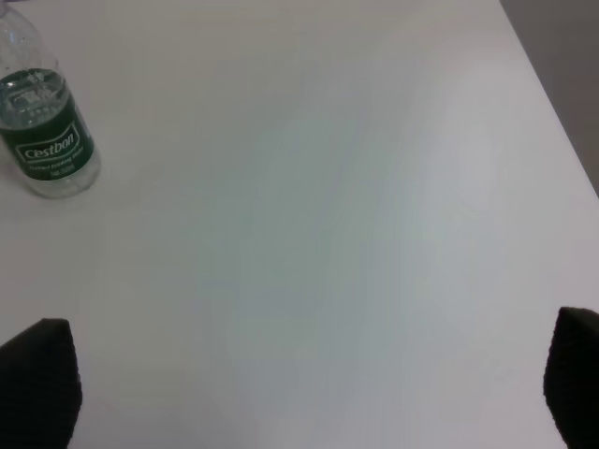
[request] What distance is pixel (266, 314) from the camera at?
(A) 134 mm
(B) 288 mm
(C) 619 mm
[reply] (B) 288 mm
[request] Identify whichever of pixel (7, 115) and pixel (363, 34) lies farther from the camera.
(A) pixel (7, 115)
(B) pixel (363, 34)
[reply] (B) pixel (363, 34)
[request] Judge whether pixel (183, 65) lies more than 230 mm away from the camera.
(A) Yes
(B) No
[reply] (A) Yes
[request] Tell me the distance from the viewpoint to pixel (575, 287).
(A) 305 mm
(B) 191 mm
(C) 119 mm
[reply] (A) 305 mm
[request] Depth of pixel (143, 67) from the viewer?
(A) 403 mm
(B) 230 mm
[reply] (A) 403 mm
